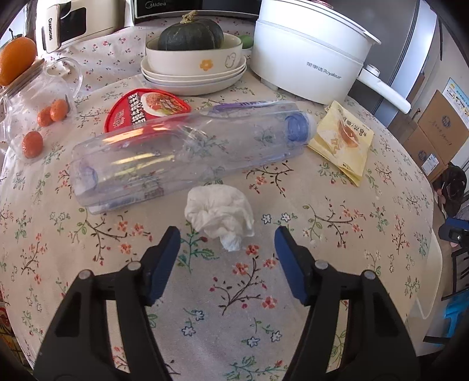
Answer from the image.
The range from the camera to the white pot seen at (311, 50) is 0.189 meters.
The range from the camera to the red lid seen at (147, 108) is 0.173 meters.
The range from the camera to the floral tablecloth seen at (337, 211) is 0.160 meters.
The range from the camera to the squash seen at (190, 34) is 0.175 meters.
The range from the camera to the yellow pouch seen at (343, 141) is 0.211 meters.
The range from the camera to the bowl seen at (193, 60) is 0.184 meters.
